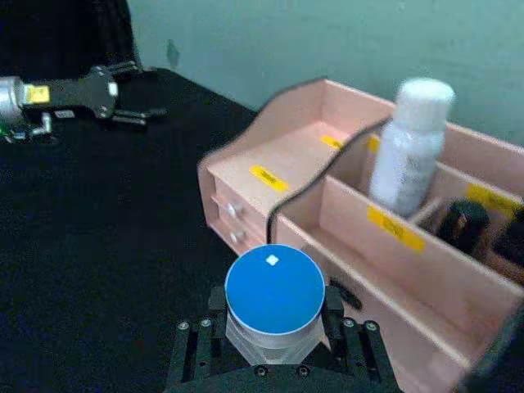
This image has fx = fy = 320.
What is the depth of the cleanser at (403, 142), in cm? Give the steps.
Actual size ≈ 4.3 cm
Edge pixels: (381, 134), (439, 155)
Apparent size = √((439 - 381)² + (155 - 134)²) = 62 px
Distance = focal length × actual size / apparent size = 320 × 4.3 / 62 = 22.2 cm
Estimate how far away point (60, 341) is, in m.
0.280
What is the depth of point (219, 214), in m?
0.382
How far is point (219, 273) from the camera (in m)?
0.334
